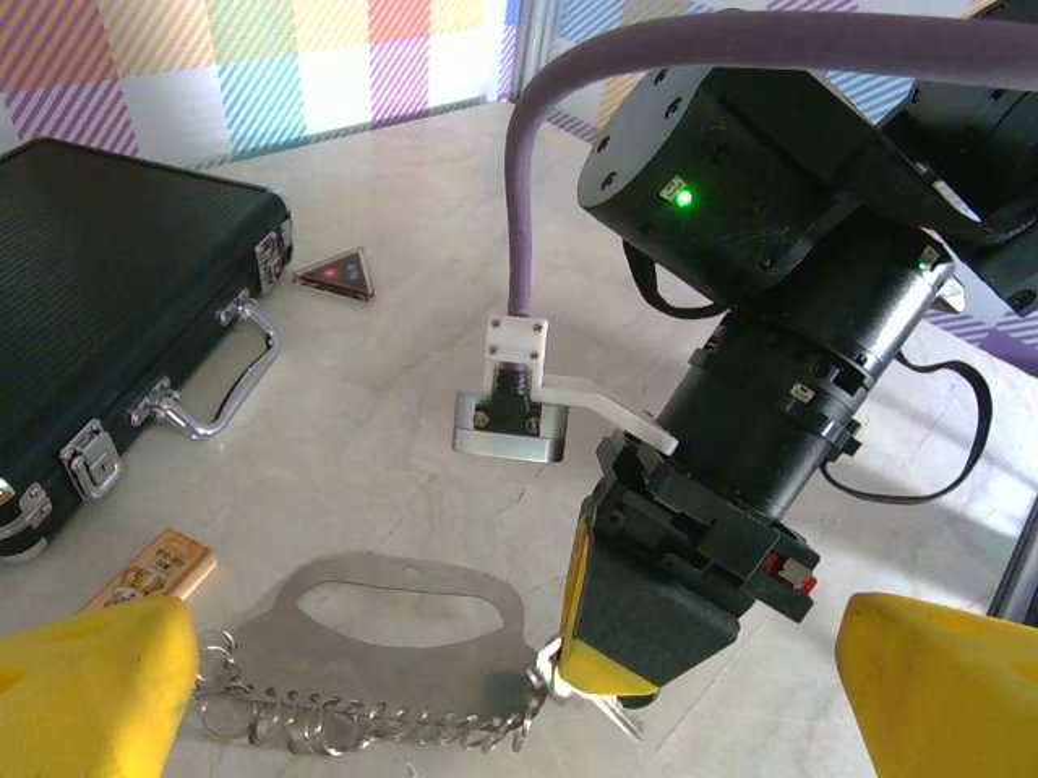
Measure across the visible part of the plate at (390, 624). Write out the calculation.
Real size ~ 9.2 cm
Edges: (366, 553), (370, 741)
Apparent size = sqrt((370 - 366)**2 + (741 - 553)**2) = 188 px
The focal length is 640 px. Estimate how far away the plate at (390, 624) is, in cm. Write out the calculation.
Distance = focal length * real size / apparent size = 640 * 9.2 / 188 = 31.3 cm
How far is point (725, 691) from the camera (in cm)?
31.6
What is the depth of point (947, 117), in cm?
19.5
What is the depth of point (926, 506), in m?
0.424
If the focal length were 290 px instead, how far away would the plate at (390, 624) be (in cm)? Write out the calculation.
Distance = focal length * real size / apparent size = 290 * 9.2 / 188 = 14.2 cm
